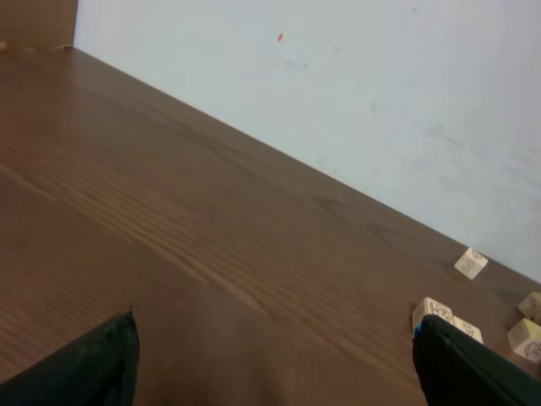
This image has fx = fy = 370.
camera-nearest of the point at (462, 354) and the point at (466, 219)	point at (462, 354)
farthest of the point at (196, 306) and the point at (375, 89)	point at (375, 89)
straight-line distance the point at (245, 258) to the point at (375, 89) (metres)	0.34
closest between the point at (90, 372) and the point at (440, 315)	point at (90, 372)
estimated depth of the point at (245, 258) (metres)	0.38
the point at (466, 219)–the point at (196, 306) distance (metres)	0.47
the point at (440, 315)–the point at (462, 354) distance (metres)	0.34
